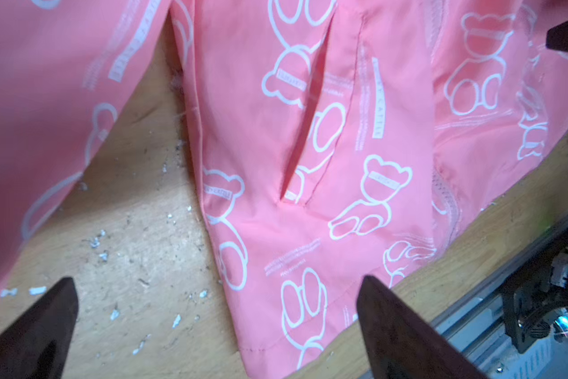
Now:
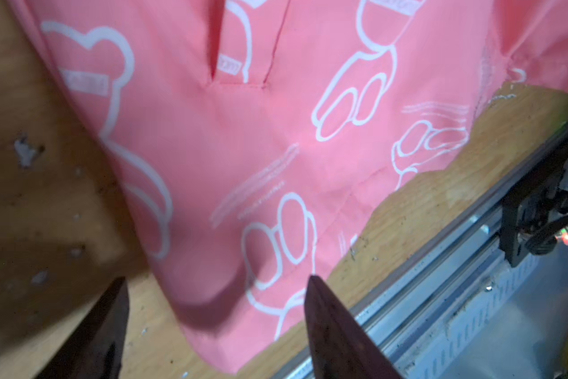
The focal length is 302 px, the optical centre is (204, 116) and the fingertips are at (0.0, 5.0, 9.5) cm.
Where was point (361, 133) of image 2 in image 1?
[361, 241]
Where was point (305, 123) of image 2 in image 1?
[324, 227]
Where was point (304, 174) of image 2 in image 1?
[321, 258]
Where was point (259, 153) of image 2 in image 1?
[295, 239]
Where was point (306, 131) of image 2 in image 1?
[324, 231]
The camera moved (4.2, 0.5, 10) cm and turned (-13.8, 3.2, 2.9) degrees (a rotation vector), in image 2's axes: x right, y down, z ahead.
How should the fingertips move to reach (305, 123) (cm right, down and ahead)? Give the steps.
In image 1: (324, 227)
Lens distortion: small, but non-square pixels can throw off triangulation
Estimated depth ≈ 10.6 cm
Right of the camera = (x − centre x) × depth / focal length = (305 − 204) × 10.6 / 302 = 3.5 cm
Down from the camera = (y − centre y) × depth / focal length = (123 − 116) × 10.6 / 302 = 0.2 cm
From the fingertips = (right, down, depth) − fingertips = (3.5, 0.2, 10.6) − (0.0, 5.0, 9.5) = (3.5, -4.8, 1.1) cm
Between the fingers? no
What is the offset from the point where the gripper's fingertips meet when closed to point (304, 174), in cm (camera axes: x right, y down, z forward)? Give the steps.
In image 1: (321, 258)
Lens distortion: small, but non-square pixels can throw off triangulation
Estimated depth ≈ 11.2 cm
Right of the camera ≈ 3.7 cm
Down from the camera ≈ 2.0 cm
From the fingertips = (right, down, depth) − fingertips = (3.7, 2.0, 11.2) − (0.0, 5.0, 9.5) = (3.7, -3.0, 1.7) cm
Between the fingers? no
